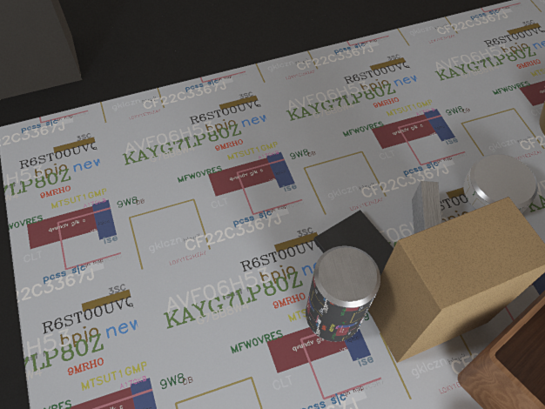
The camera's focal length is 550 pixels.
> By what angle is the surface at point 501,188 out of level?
about 0°
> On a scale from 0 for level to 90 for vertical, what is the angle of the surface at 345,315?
about 90°
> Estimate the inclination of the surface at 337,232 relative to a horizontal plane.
about 0°
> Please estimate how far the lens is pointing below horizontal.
about 59°
